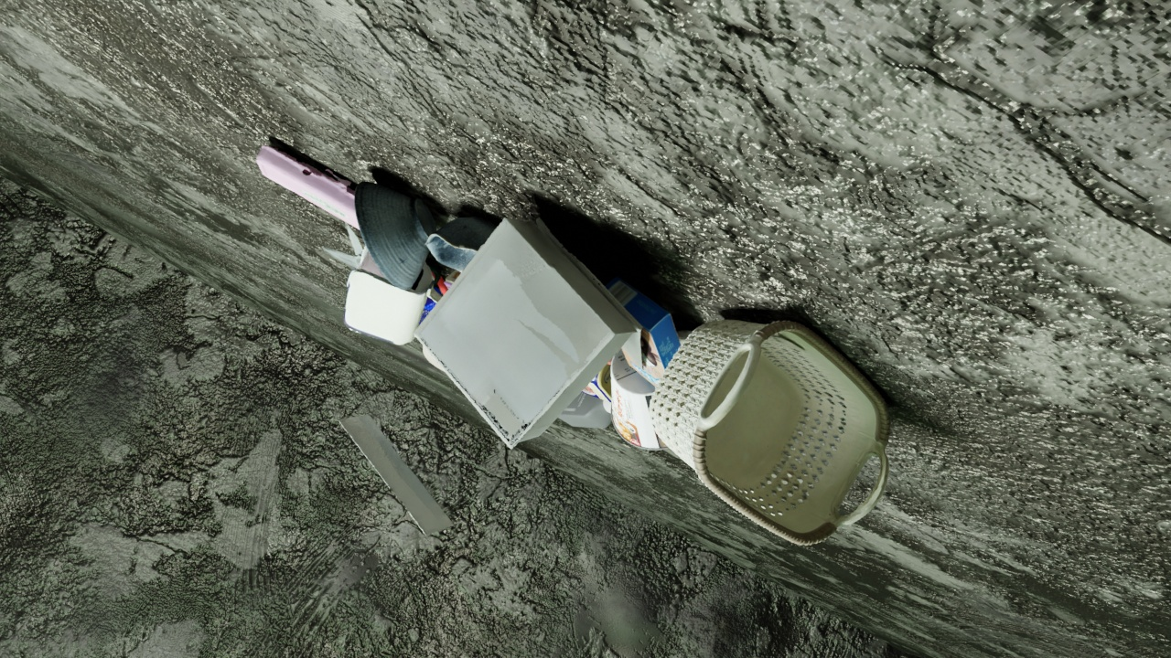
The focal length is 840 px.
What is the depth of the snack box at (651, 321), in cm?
95.1
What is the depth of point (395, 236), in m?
0.970
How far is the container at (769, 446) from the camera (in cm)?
86.1
